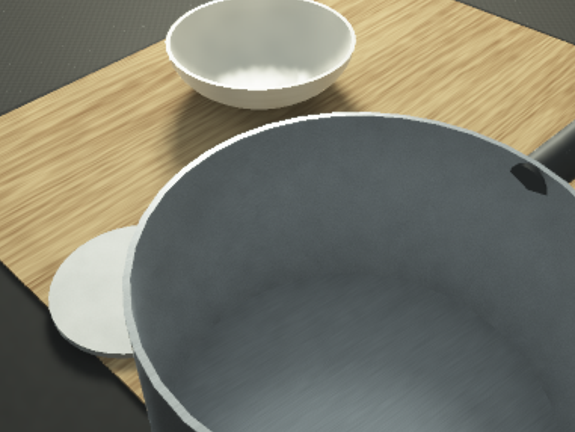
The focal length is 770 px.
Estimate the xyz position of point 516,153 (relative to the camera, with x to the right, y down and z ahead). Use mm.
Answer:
(107, -29, 359)

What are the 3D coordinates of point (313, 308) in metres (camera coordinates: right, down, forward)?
(0.014, 0.051, 0.436)

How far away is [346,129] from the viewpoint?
38.7 cm

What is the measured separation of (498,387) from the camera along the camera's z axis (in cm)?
40.0

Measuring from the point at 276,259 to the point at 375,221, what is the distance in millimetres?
58

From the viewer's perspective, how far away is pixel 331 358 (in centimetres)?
41.2

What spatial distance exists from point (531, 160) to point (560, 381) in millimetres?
107

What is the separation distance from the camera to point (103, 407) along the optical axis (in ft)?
1.31

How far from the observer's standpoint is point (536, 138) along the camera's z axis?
1.824 feet

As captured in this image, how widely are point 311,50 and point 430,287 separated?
261 mm

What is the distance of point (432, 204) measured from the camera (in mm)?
408

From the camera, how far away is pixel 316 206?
41.8 centimetres

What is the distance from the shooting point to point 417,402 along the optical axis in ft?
1.29

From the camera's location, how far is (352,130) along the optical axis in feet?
1.27

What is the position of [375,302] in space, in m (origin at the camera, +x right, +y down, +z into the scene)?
(0.049, 0.048, 0.439)
